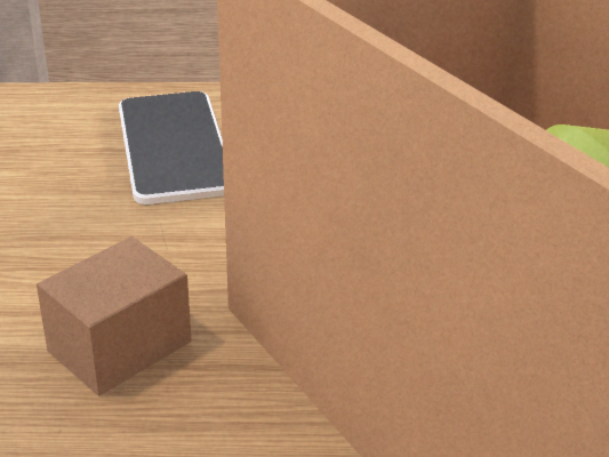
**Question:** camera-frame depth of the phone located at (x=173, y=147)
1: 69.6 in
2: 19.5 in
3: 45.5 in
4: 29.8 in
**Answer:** 4

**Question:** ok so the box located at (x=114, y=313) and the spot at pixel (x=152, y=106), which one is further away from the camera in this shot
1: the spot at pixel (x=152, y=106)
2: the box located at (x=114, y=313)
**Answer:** 1

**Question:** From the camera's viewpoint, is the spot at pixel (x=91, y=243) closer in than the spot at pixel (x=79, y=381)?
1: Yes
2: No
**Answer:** 2

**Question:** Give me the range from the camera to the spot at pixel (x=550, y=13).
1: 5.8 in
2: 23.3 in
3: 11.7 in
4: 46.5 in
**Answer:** 2

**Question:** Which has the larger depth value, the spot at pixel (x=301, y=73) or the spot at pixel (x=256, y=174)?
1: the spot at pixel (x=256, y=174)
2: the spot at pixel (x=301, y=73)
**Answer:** 1

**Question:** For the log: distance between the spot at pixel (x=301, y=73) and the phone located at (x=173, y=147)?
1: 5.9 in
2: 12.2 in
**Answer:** 2

